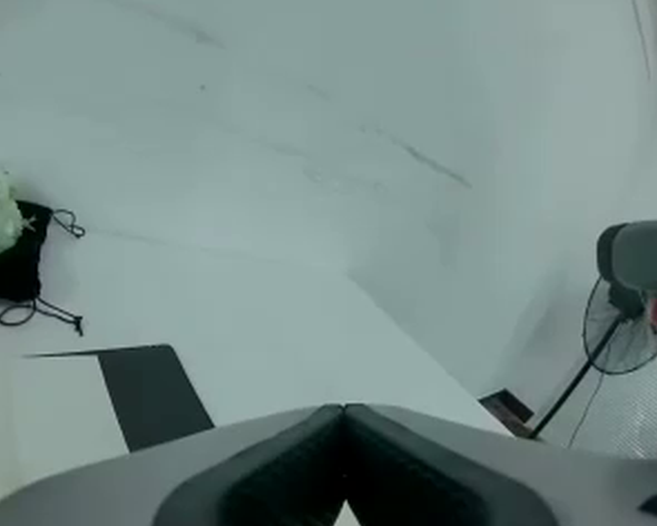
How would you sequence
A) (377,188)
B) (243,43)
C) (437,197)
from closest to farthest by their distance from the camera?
(243,43)
(377,188)
(437,197)

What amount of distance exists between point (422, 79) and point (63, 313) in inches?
26.91

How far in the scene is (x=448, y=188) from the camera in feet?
2.608

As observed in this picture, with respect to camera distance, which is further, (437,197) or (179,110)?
(437,197)

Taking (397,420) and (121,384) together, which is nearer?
(397,420)

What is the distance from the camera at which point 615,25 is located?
0.870m

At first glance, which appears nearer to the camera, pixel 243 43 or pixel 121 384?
pixel 121 384

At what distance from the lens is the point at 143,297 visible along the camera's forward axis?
377 millimetres

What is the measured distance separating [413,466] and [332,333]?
0.438 m

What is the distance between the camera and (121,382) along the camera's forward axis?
0.858ft

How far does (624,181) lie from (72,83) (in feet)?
8.572

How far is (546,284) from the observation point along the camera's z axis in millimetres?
1579

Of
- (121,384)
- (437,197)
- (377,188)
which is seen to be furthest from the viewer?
(437,197)

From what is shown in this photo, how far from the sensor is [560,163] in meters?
1.067

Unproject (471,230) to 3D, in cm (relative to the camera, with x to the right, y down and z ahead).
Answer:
(42.1, -9.3, 94.2)

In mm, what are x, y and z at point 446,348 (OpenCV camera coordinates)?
(458, 339, 1253)

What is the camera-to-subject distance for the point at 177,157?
45.5 cm

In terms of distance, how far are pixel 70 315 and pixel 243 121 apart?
0.353 metres

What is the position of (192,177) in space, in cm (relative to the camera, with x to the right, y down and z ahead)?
(-20.7, -12.9, 48.1)

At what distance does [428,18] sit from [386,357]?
61.9 cm

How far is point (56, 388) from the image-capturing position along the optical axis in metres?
0.221

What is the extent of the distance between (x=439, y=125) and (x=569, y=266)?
60.47 inches

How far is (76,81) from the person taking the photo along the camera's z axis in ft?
1.102
